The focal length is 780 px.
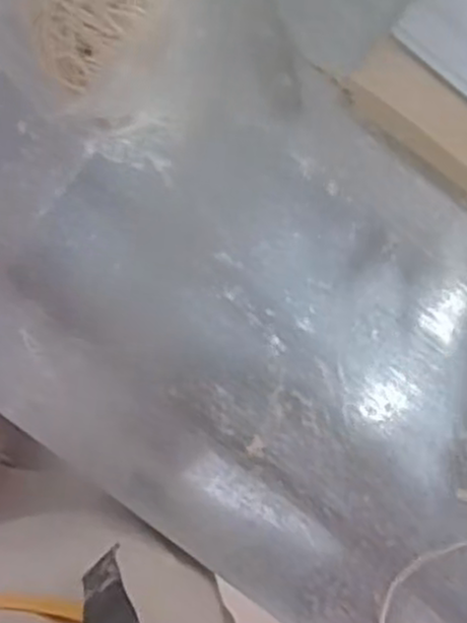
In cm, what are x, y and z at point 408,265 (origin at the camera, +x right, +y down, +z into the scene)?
(14.2, -3.7, 65.0)

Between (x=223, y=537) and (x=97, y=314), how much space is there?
0.21 metres

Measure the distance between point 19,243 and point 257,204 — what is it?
0.641 ft

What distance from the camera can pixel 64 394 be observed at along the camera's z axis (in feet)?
2.06

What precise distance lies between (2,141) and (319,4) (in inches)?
11.19

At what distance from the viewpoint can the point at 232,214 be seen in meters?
0.64

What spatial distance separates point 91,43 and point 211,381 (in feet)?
0.92

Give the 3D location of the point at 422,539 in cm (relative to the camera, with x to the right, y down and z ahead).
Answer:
(15.5, 18.9, 64.7)

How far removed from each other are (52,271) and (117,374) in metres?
0.10

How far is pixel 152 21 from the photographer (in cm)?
61.5

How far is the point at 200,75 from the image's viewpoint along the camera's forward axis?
2.087ft

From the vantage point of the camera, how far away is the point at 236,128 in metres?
0.64

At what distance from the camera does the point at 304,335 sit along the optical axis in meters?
0.64

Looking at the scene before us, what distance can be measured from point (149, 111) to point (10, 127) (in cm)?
11.4

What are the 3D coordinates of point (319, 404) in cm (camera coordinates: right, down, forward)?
(7.0, 7.7, 64.5)

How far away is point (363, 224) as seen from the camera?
25.74 inches

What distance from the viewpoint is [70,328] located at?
24.72 inches

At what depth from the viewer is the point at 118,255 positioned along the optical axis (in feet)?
2.07
